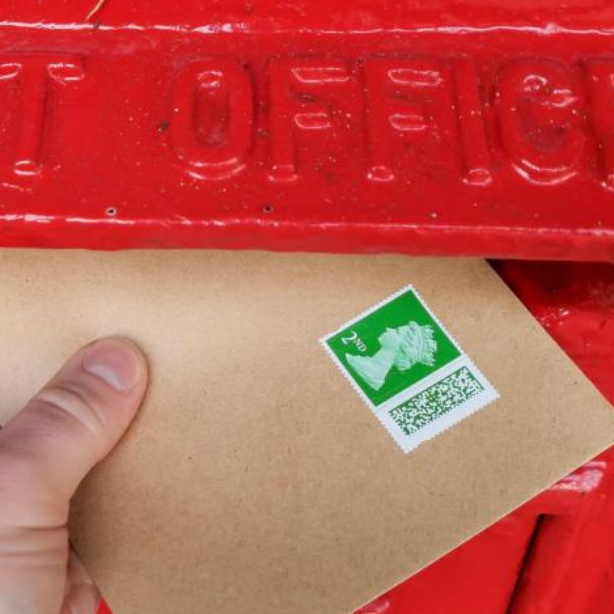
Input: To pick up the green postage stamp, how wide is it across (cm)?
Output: 3.0
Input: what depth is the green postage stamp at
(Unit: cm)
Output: 36.6
